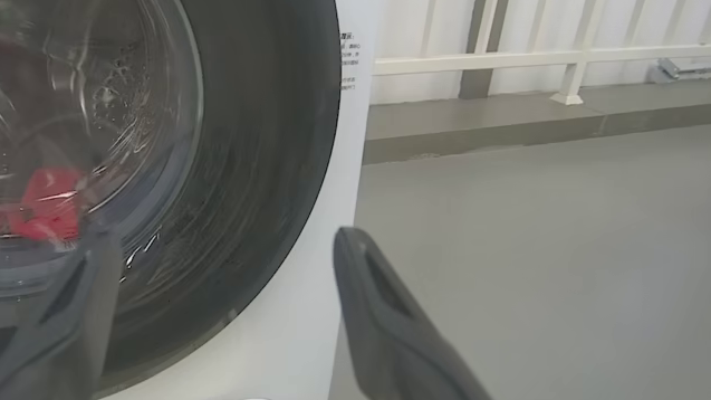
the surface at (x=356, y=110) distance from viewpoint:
0.457 meters.
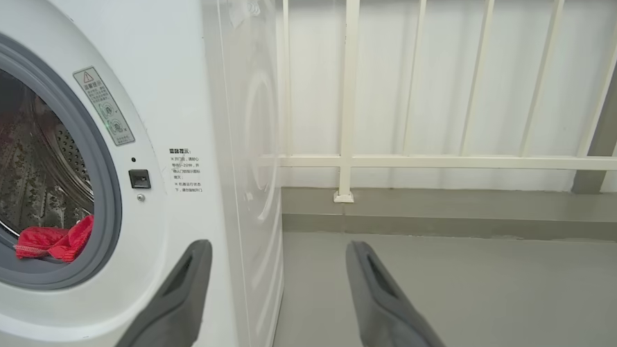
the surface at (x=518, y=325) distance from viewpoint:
0.772 meters.
